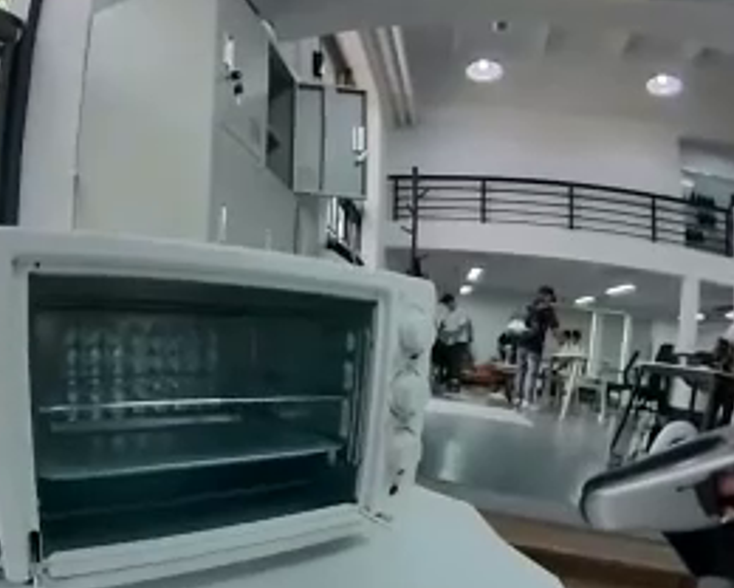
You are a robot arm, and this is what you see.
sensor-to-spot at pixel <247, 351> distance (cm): 56.7
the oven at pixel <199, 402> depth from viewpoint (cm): 53.1
